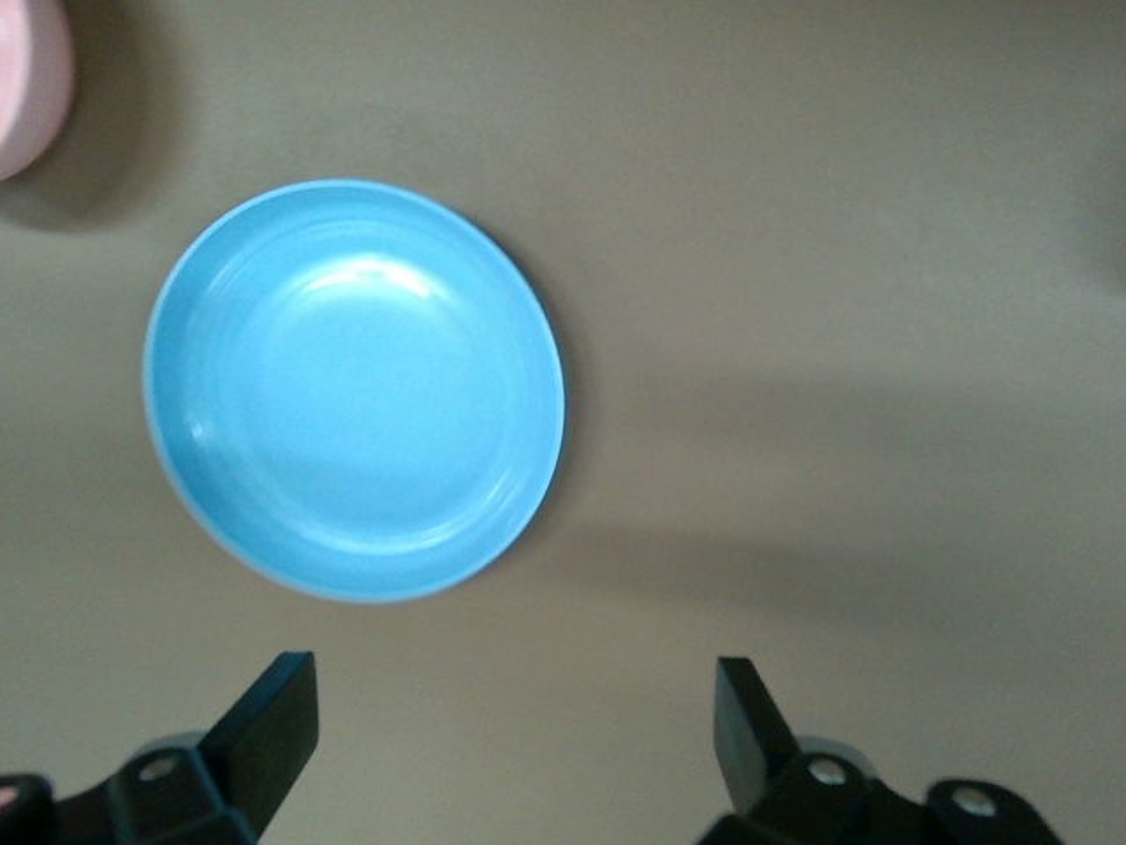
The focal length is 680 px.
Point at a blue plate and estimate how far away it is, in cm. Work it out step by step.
Pixel: (354, 377)
Edges: (145, 391), (562, 391)
Size in pixels = 562 - 145 = 417 px
Real size ≈ 19.9 cm
Depth = focal length · real size / size in pixels = 680 · 19.9 / 417 = 32.5 cm
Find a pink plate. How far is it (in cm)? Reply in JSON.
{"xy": [37, 57], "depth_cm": 27.0}
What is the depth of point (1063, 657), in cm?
35.0
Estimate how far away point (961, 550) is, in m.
0.341
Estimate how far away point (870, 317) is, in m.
0.319
